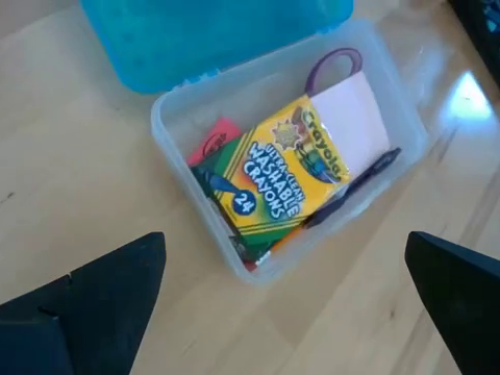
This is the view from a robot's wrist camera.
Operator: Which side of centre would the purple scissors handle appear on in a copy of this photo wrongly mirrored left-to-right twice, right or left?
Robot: right
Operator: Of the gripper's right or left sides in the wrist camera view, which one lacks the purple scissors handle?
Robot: left
